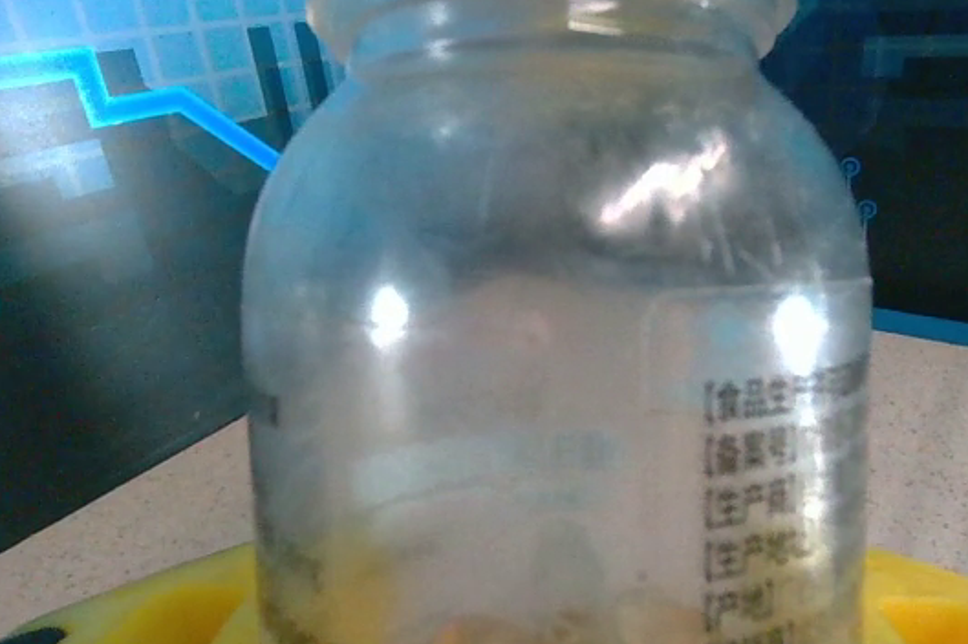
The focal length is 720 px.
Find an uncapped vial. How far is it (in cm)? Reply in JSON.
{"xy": [555, 337], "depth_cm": 4.7}
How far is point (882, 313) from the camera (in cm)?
67.4
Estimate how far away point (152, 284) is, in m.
0.514
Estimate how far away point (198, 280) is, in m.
0.541
